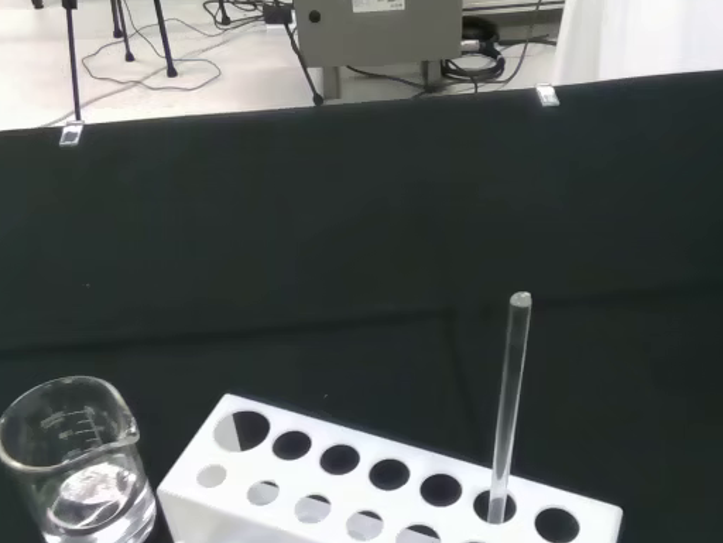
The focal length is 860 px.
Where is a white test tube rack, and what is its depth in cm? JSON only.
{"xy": [293, 525], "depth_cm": 42.9}
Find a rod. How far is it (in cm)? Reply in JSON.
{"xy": [521, 301], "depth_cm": 31.2}
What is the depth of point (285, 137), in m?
0.883
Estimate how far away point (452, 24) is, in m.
2.313
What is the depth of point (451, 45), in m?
2.351
